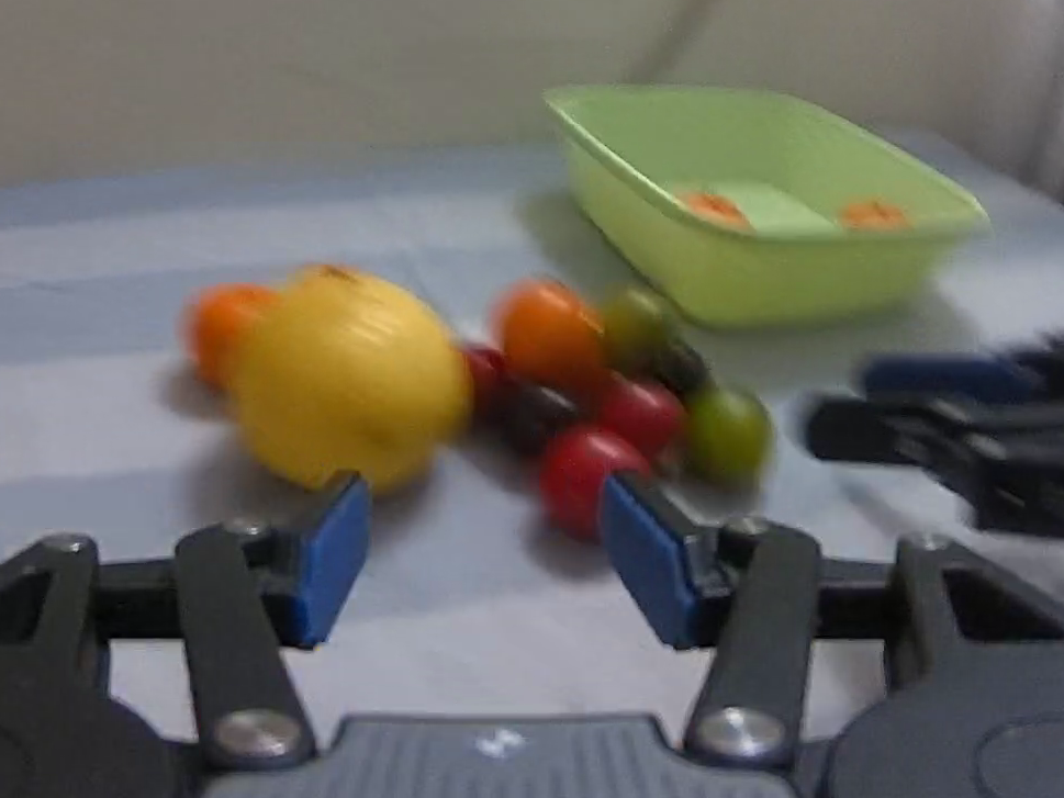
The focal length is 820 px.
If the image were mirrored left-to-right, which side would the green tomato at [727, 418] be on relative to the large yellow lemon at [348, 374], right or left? Left
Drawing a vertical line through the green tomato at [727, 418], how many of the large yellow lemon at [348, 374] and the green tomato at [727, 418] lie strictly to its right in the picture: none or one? None
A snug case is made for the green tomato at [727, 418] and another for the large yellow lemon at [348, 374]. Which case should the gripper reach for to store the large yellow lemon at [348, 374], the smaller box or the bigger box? The bigger box
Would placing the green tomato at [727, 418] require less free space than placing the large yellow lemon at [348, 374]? Yes
